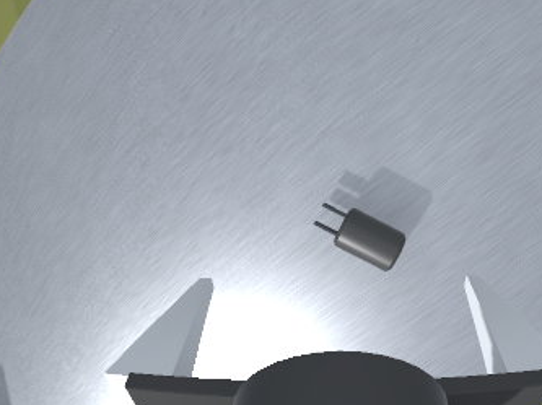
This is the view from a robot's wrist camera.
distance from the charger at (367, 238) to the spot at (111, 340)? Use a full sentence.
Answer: A string stretched from the charger at (367, 238) to the spot at (111, 340) would measure 247 millimeters.
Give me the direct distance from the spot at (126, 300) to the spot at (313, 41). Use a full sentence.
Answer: A string stretched from the spot at (126, 300) to the spot at (313, 41) would measure 245 millimeters.
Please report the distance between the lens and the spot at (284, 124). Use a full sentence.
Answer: The spot at (284, 124) lies at roughly 281 millimeters from the camera.
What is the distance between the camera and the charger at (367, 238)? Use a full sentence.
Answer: The z-distance from the camera to the charger at (367, 238) is 248 millimeters.
